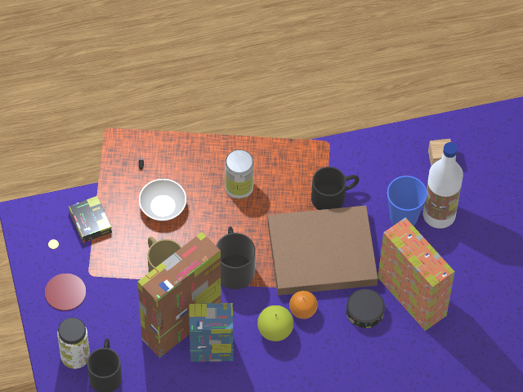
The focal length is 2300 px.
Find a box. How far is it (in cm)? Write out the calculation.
Position in the image: (322, 250)
Edges: (272, 255), (372, 245)
Apparent size = sqrt((372 - 272)**2 + (255 - 245)**2) = 100 px
True size ~ 22.9 cm
Distance from the camera = focal length * true size / apparent size = 2300 * 22.9 / 100 = 526.7 cm
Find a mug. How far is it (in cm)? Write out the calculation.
Position in the image: (236, 260)
Edges: (233, 231), (240, 288)
Apparent size = sqrt((240 - 233)**2 + (288 - 231)**2) = 57 px
True size ~ 13.6 cm
Distance from the camera = focal length * true size / apparent size = 2300 * 13.6 / 57 = 548.8 cm
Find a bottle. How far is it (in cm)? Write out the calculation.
Position in the image: (443, 189)
Edges: (427, 182), (460, 188)
Apparent size = sqrt((460 - 427)**2 + (188 - 182)**2) = 34 px
True size ~ 7.5 cm
Distance from the camera = focal length * true size / apparent size = 2300 * 7.5 / 34 = 507.4 cm
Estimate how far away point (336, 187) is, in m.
5.32
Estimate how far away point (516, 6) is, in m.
6.33
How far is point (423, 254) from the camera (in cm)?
499.8
